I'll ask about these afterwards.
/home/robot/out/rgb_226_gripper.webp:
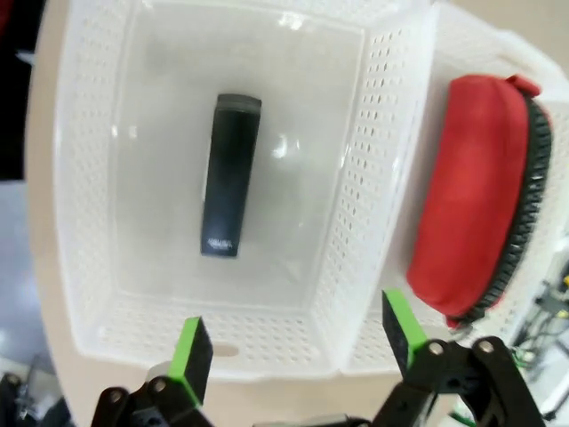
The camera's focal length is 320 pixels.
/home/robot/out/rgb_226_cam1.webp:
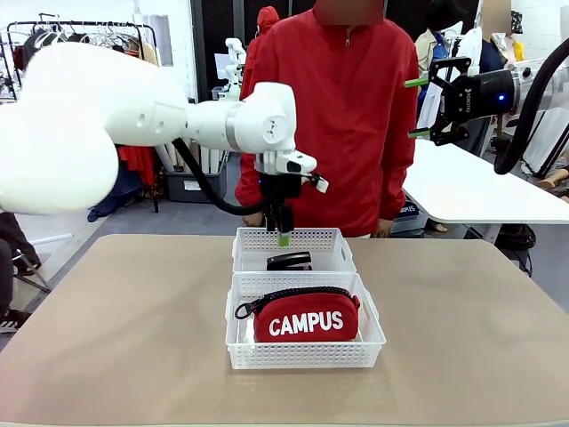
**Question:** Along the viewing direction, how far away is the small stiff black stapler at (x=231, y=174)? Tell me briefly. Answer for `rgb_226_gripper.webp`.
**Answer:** About 205 millimetres.

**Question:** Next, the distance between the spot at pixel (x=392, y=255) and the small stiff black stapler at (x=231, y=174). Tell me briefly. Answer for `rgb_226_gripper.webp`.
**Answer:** About 176 millimetres.

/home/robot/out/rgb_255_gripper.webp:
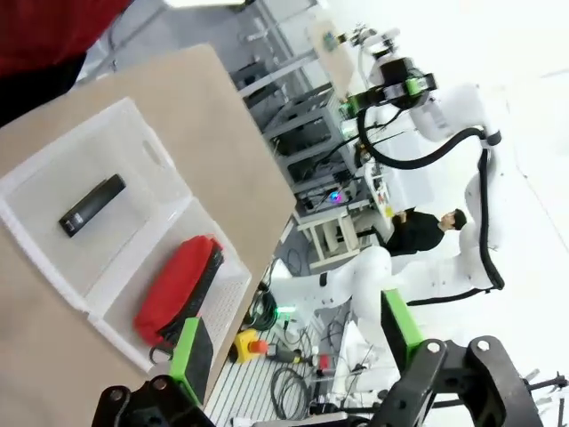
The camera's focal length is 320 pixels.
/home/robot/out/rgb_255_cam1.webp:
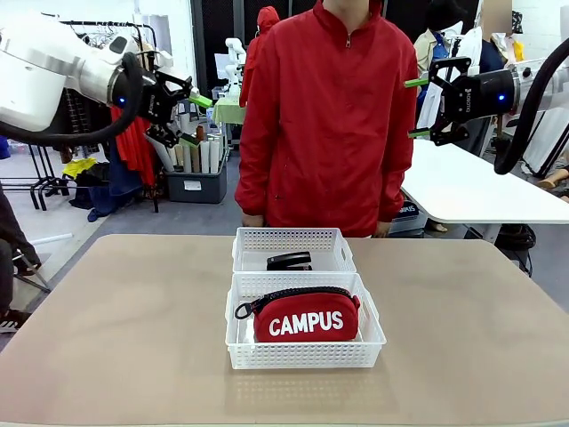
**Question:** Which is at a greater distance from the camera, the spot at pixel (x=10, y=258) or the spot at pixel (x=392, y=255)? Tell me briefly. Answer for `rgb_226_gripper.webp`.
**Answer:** Looks like the spot at pixel (x=10, y=258).

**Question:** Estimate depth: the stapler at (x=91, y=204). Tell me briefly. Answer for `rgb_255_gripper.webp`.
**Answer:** It's about 415 millimetres away.

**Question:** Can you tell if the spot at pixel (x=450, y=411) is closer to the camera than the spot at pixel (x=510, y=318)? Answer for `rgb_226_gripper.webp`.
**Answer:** No

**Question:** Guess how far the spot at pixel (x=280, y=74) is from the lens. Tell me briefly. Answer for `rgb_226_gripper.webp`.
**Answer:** Around 226 millimetres.

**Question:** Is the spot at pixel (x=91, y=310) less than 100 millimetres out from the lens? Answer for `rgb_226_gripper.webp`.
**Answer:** No

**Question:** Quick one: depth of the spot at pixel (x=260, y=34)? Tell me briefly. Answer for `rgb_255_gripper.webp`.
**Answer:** Its depth is about 3223 millimetres.

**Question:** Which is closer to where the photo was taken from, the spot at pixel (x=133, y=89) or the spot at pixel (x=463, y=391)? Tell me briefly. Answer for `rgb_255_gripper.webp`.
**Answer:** The spot at pixel (x=463, y=391) is closest.

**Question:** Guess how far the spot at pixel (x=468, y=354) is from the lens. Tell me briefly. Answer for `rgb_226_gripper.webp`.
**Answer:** Roughly 90 millimetres.

